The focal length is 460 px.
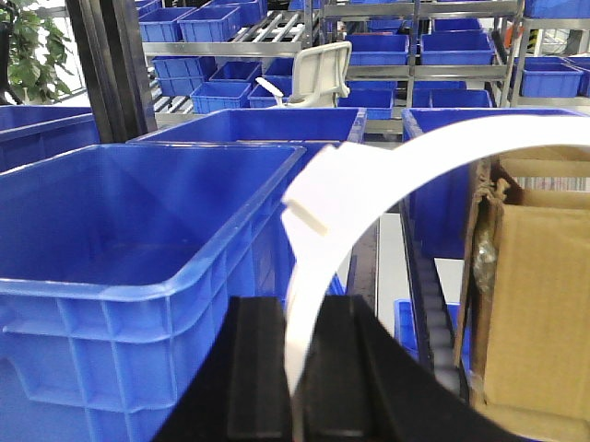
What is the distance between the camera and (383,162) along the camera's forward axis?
4.19 inches

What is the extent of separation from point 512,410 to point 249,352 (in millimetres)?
348

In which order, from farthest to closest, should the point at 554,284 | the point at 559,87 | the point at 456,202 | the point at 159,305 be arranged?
1. the point at 559,87
2. the point at 456,202
3. the point at 554,284
4. the point at 159,305

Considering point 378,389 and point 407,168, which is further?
point 407,168

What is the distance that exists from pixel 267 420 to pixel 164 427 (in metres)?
0.016

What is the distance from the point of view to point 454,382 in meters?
0.413

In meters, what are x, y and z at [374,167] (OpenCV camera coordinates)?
(0.019, -0.009, 0.107)

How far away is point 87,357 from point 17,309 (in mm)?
48

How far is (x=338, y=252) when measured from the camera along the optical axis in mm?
103

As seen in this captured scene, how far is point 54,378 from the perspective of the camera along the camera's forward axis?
28.6cm

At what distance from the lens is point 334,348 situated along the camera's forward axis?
0.092 m

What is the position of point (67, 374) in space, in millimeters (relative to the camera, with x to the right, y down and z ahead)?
(-140, 104, 282)

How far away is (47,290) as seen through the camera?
0.816 ft

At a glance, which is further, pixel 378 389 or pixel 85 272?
pixel 85 272

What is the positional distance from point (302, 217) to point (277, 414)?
53 mm

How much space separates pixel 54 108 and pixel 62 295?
3.260ft

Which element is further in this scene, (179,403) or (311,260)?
(311,260)

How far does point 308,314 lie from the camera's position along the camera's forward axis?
0.321ft

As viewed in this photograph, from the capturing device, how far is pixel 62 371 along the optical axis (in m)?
0.281

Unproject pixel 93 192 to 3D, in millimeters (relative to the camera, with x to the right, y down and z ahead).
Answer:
(-286, -18, 650)

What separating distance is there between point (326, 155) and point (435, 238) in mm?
555

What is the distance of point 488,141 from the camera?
0.104 meters

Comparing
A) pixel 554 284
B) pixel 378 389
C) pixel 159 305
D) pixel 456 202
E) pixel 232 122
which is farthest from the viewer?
pixel 232 122
